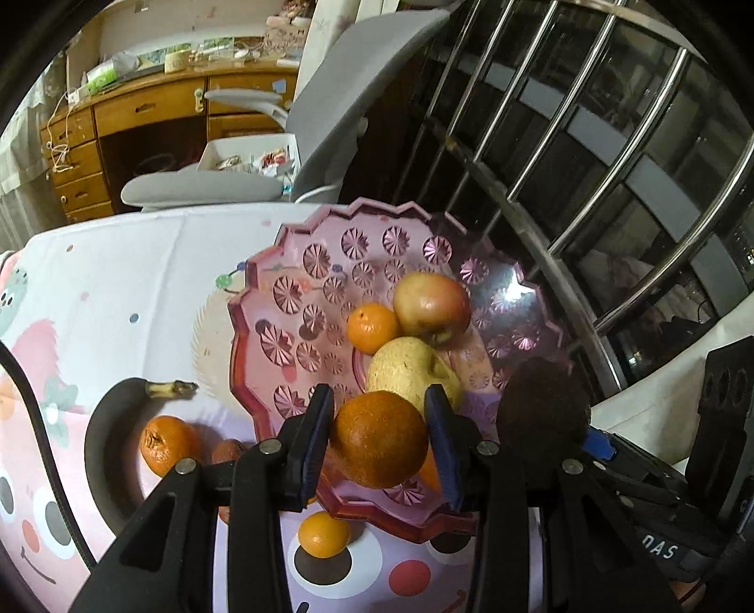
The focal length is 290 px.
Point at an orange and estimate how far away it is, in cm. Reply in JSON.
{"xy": [380, 439], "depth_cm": 9.7}
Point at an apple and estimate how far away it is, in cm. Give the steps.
Location: (431, 302)
Edge pixels: (393, 309), (471, 309)
Apparent size = 471 - 393 = 78 px
Physical size ~ 6.4 cm
Depth = focal length * physical size / apparent size = 290 * 6.4 / 78 = 23.8 cm
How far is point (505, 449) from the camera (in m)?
0.076
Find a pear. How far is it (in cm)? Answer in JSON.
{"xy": [405, 368], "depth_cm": 18.0}
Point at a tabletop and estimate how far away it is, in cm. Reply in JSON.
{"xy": [142, 264], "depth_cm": 23.4}
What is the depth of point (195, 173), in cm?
29.4
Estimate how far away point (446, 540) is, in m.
0.175
